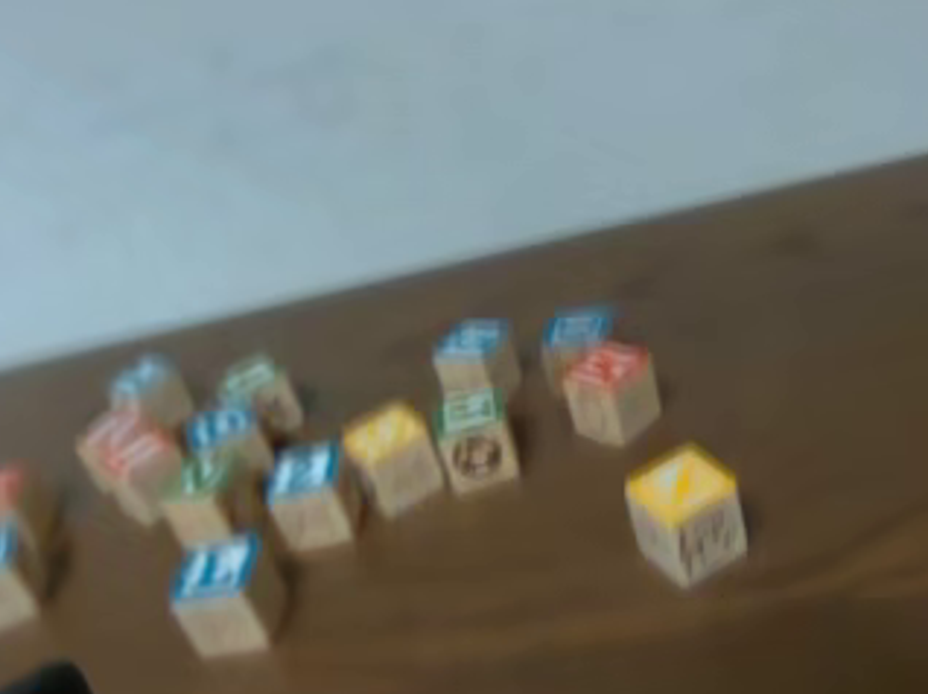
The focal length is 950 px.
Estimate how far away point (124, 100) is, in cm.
57.9
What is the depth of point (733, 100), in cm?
58.2
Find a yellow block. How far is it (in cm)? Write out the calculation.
Pixel: (687, 479)
Edges: (643, 506), (720, 463)
Size in pixels = √((720 - 643)² + (506 - 463)²) = 88 px
True size ≈ 3.2 cm
Depth = focal length × true size / size in pixels = 950 × 3.2 / 88 = 34.5 cm
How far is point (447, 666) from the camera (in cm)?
33.4
